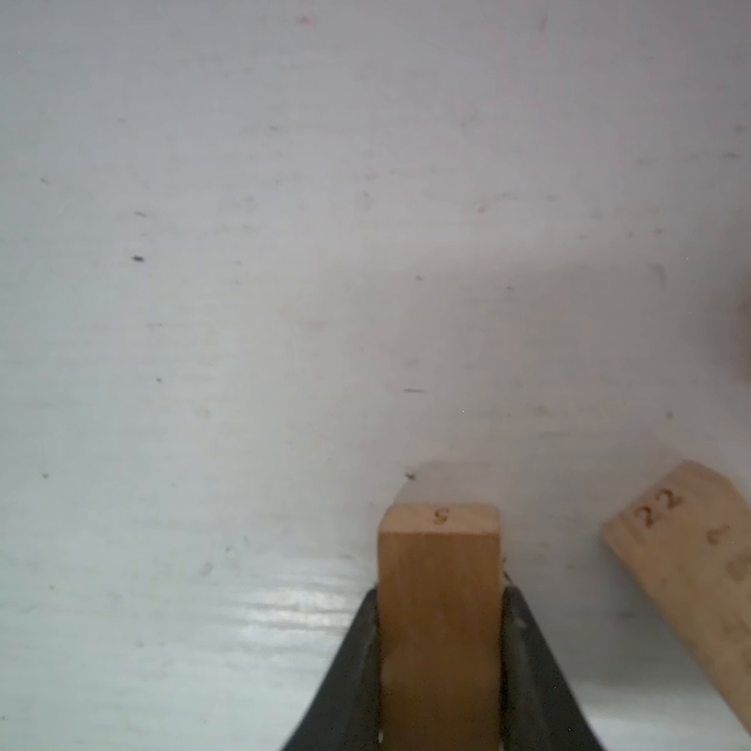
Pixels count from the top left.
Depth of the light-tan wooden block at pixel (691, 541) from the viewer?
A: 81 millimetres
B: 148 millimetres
A
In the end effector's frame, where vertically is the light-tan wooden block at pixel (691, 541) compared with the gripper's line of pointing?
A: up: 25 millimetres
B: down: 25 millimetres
A
